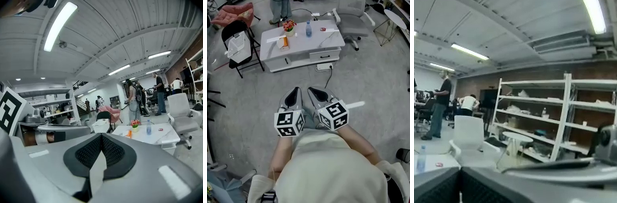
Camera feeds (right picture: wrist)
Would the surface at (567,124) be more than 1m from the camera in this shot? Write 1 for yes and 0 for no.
1

